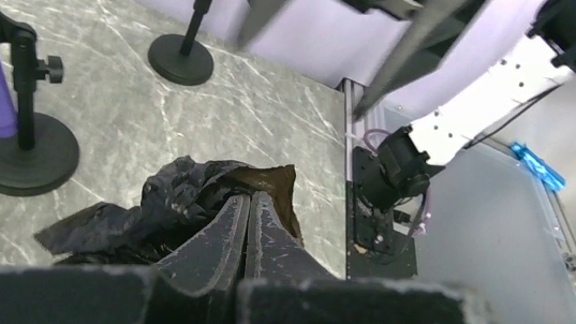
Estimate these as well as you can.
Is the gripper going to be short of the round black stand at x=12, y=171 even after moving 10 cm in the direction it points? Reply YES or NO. YES
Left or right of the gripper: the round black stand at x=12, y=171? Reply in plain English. In this image, the round black stand at x=12, y=171 sits on the gripper's left.
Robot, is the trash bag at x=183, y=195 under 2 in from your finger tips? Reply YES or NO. YES
